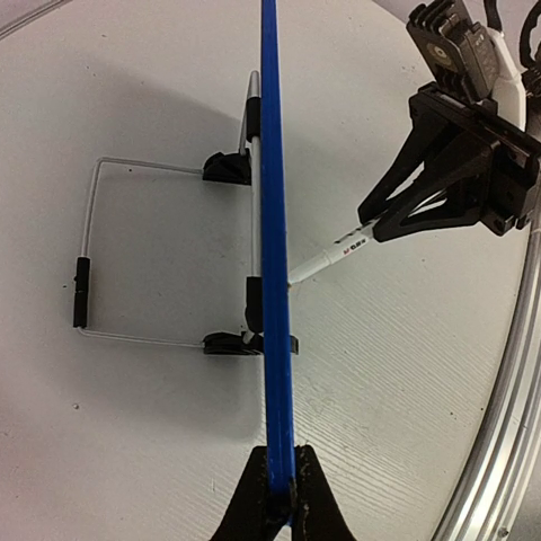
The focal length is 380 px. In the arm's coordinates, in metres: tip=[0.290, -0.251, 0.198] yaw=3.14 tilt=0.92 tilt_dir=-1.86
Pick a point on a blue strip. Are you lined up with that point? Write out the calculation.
Blue strip: at (277, 343)
Where the gripper would land if lowered straight down: (199, 435)
Gap right in the image ~ -0.010 m, after correcting for the viewing angle (in raw pixels, the point is right of the landing spot)
Gap up in the image ~ 0.027 m
Image right, in the arm's axes = (cos(yaw), sin(yaw)) = (cos(3.14), sin(3.14)) = (-1.000, 0.002)
Image up, in the arm's axes = (-sin(yaw), cos(yaw)) = (-0.002, -1.000)
Move = gap right * image right + gap up * image up = -0.010 * (-1.000, 0.002) + 0.027 * (-0.002, -1.000) = (0.010, -0.027) m
Goal = tip + move = (0.290, -0.251) + (0.010, -0.027) = (0.300, -0.278) m
Distance to move = sqrt(0.010**2 + (-0.027)**2) = 0.029 m
Lined up (within 0.02 m)? 0.029 >= 0.02, so no
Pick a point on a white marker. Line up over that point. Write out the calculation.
White marker: at (357, 239)
Where the gripper would land if lowered straight down: (199, 435)
Gap right in the image ~ 0.068 m
Gap up in the image ~ 0.111 m
Image right, in the arm's axes = (cos(yaw), sin(yaw)) = (cos(3.14), sin(3.14)) = (-1.000, 0.002)
Image up, in the arm's axes = (-sin(yaw), cos(yaw)) = (-0.002, -1.000)
Move = gap right * image right + gap up * image up = 0.068 * (-1.000, 0.002) + 0.111 * (-0.002, -1.000) = (-0.068, -0.111) m
Goal = tip + move = (0.290, -0.251) + (-0.068, -0.111) = (0.222, -0.362) m
Distance to move = sqrt((-0.068)**2 + (-0.111)**2) = 0.130 m
Lined up already (within 0.02 m)? 0.130 >= 0.02, so no
